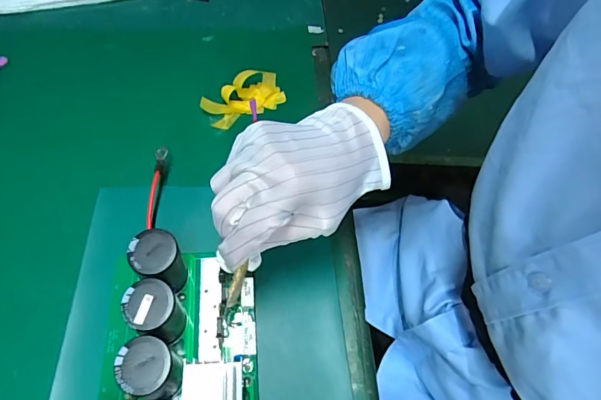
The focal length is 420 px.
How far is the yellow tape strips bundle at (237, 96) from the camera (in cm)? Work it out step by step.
Edges: (200, 107), (276, 75)
Actual size ≈ 8.9 cm
Size in pixels = sqrt((276 - 200)^2 + (107 - 75)^2) = 82 px
Distance = focal length * actual size / size in pixels = 420 * 8.9 / 82 = 45.6 cm
